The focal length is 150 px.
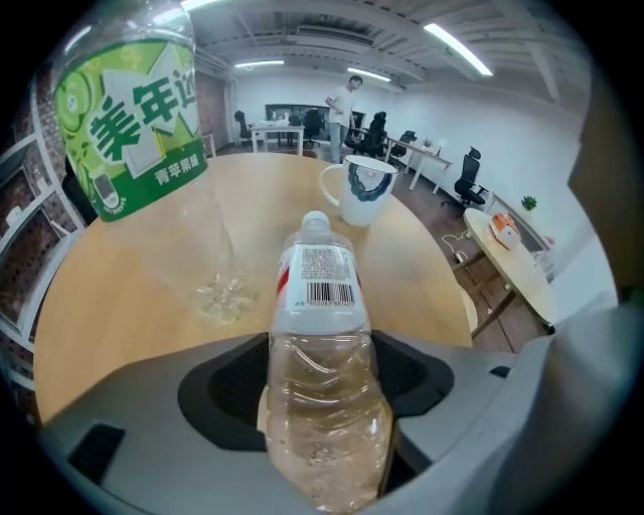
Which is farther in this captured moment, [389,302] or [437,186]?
[437,186]

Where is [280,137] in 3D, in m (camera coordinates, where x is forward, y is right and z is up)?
(3.927, -1.272, 3.716)

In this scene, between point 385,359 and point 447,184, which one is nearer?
point 385,359

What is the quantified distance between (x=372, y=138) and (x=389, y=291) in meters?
3.231

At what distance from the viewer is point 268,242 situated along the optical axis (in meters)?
0.190

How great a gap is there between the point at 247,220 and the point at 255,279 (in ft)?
0.357

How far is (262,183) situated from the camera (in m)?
0.307

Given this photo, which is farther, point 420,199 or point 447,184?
point 447,184

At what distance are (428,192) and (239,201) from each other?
11.832 feet

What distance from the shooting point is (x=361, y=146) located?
7.885 feet

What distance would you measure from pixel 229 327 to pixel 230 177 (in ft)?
1.202

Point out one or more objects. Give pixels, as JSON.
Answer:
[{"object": "clear bottle", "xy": [320, 303]}]

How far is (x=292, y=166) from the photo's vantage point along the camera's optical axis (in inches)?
15.83

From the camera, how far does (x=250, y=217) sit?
0.221 meters

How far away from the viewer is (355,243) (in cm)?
20.5

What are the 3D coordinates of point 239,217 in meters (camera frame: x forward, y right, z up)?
(0.219, -0.128, 0.061)

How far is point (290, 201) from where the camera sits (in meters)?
0.262

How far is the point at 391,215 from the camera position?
27.0 cm
